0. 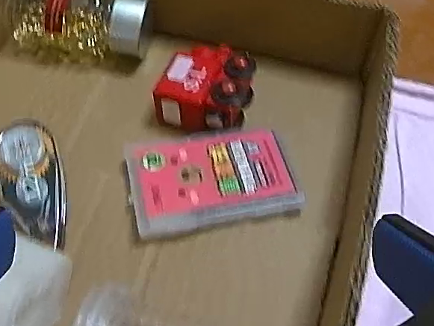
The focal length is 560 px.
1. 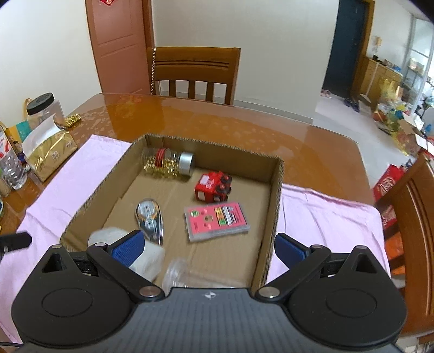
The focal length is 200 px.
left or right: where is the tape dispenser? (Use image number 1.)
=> left
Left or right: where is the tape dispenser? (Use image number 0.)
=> left
